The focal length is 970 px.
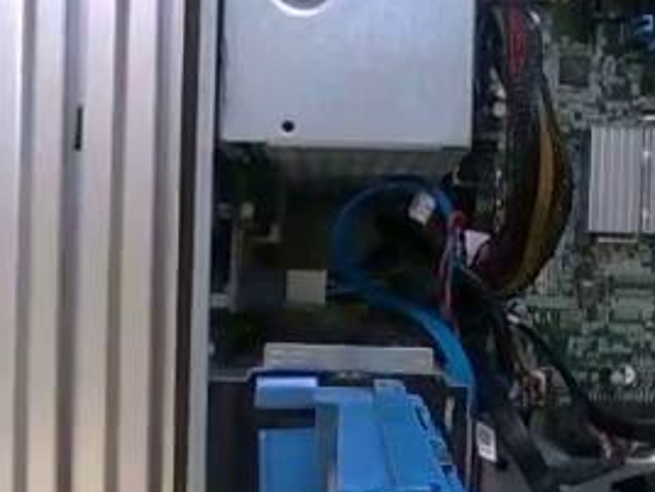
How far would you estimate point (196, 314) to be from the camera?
0.237m

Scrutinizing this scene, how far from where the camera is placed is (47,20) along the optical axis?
41.4 centimetres

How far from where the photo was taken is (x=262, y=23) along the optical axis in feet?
0.798

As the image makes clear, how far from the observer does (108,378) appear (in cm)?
40.7

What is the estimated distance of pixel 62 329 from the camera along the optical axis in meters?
0.409

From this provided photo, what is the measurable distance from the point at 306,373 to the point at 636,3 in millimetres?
224

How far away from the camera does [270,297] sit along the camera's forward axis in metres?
0.268

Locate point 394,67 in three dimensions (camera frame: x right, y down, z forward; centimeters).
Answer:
(1.6, -4.4, 24.3)

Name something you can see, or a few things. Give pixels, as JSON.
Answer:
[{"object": "blue cable", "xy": [387, 241]}]

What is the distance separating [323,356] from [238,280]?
33mm

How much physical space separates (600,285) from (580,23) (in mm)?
103

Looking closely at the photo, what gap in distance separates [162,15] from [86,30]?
3.3 centimetres

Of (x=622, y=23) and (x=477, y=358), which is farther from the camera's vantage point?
(x=622, y=23)

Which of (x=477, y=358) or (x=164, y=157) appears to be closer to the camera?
(x=477, y=358)

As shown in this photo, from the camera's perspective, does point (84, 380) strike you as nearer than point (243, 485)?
No

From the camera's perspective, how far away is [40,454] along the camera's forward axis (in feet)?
1.331

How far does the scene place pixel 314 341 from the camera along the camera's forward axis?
0.280 meters

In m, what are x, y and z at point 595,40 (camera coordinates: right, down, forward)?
(0.105, -0.080, 0.386)
